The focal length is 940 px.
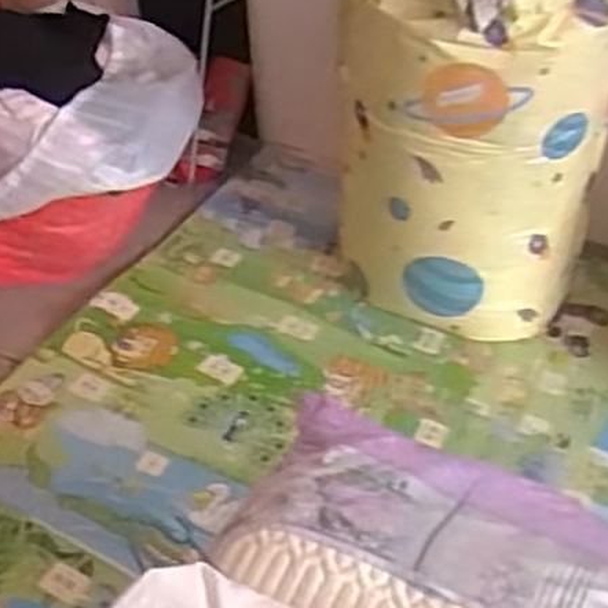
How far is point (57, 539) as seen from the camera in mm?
1402

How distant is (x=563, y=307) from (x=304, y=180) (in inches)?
24.28

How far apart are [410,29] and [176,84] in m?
0.490

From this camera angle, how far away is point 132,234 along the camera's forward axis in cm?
191.5

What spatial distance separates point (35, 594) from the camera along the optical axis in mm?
1346

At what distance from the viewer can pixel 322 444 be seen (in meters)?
1.045

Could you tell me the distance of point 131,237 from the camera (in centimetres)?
190.8

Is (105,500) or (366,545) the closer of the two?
(366,545)

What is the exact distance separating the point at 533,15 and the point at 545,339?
0.653 m

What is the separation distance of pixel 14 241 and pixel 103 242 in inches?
6.51

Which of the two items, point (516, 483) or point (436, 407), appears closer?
point (516, 483)

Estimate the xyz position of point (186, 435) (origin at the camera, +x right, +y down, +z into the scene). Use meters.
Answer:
(-0.199, 0.222, 1.573)

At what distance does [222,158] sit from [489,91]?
817mm

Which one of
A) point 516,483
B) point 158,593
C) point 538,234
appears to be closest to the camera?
point 158,593

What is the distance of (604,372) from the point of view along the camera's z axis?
5.718 feet

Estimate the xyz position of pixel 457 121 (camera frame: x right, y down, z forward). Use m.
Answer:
(0.234, -0.279, 1.453)

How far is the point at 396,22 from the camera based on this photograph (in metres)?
1.388

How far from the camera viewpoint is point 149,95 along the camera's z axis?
1626 mm

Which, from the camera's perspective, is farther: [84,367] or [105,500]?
[84,367]

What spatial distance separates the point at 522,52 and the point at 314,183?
756 mm

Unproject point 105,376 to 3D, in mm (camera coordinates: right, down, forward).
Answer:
(-355, 129, 1654)

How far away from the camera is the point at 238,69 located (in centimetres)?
196.9

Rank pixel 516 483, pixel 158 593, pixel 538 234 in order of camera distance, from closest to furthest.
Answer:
pixel 158 593 → pixel 516 483 → pixel 538 234
